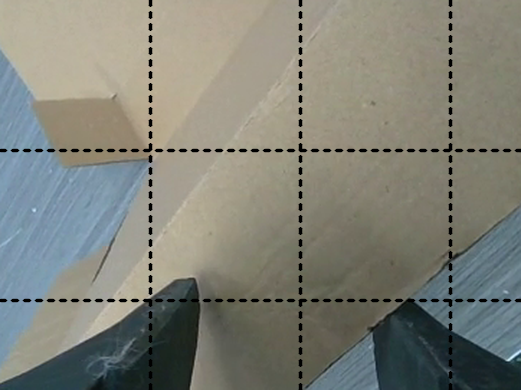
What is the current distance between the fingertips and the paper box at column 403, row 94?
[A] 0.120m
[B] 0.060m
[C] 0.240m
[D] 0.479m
B
